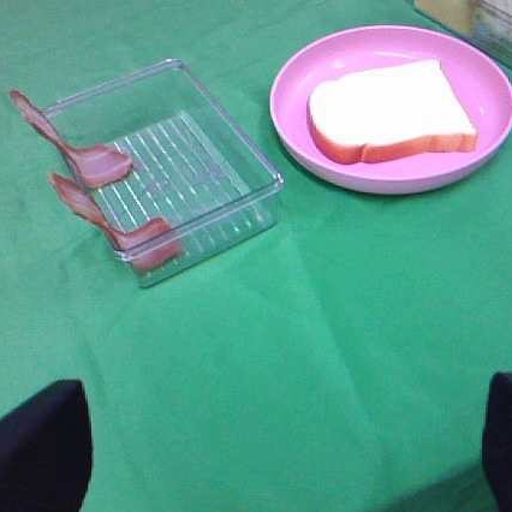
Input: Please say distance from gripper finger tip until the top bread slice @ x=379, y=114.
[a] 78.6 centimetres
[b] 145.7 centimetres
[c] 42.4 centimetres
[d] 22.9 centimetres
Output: [c] 42.4 centimetres
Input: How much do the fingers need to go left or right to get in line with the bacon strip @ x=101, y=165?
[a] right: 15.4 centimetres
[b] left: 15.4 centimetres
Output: [b] left: 15.4 centimetres
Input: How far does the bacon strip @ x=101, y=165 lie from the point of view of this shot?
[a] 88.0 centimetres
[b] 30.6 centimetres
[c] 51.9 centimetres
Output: [c] 51.9 centimetres
